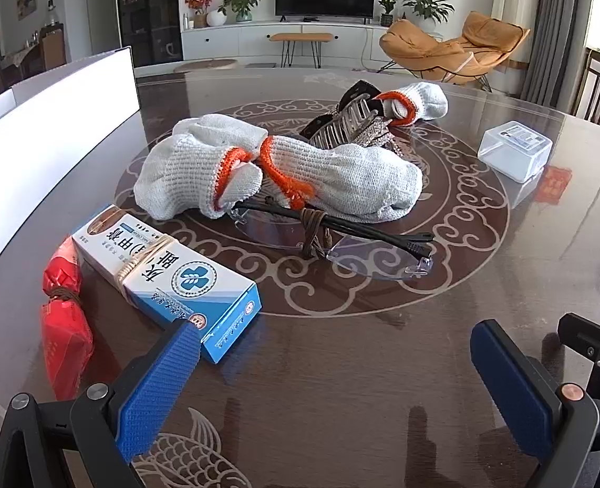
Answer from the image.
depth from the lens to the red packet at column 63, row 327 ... 11.2 cm
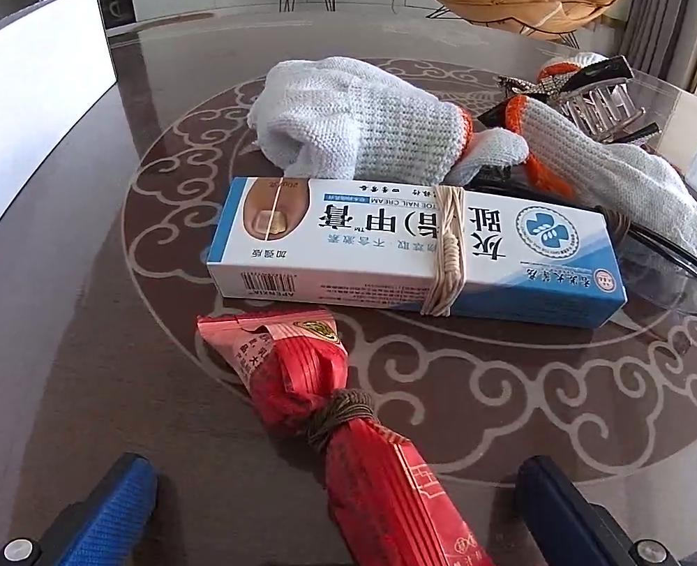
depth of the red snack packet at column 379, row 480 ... 8.1 cm
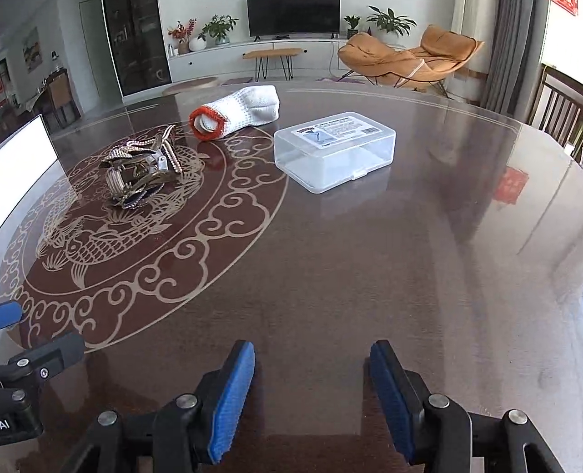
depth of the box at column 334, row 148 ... 18.5 cm
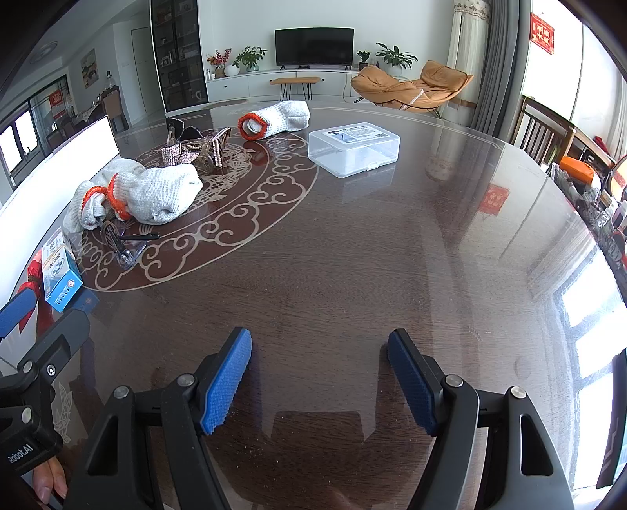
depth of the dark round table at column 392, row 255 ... 15.9 cm
